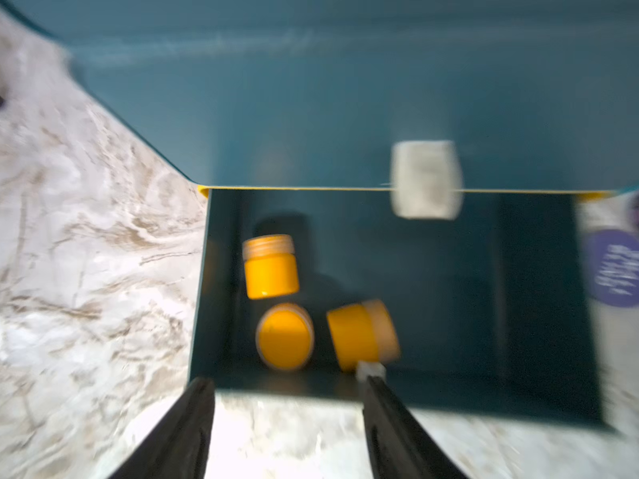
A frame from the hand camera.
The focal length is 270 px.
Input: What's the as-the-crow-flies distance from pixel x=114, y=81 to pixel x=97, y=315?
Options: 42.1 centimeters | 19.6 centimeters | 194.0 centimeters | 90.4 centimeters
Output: 19.6 centimeters
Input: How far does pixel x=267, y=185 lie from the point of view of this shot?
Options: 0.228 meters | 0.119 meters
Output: 0.119 meters
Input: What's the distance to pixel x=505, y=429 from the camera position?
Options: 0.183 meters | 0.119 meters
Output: 0.183 meters
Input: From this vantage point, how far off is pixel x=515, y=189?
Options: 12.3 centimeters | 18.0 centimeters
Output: 12.3 centimeters
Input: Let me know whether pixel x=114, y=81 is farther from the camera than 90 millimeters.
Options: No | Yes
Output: No
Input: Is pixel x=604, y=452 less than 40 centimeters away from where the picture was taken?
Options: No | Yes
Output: Yes
